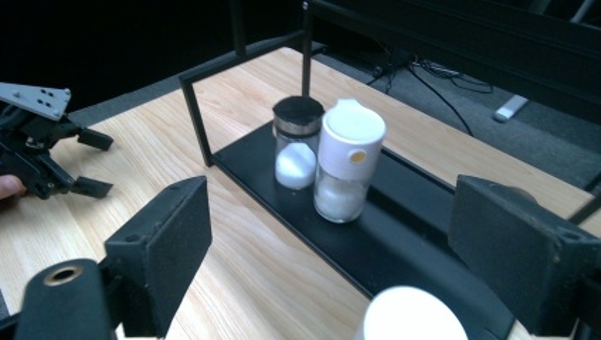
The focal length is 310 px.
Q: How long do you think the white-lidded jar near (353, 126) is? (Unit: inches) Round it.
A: 5 in
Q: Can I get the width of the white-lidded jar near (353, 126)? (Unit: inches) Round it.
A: 2 in
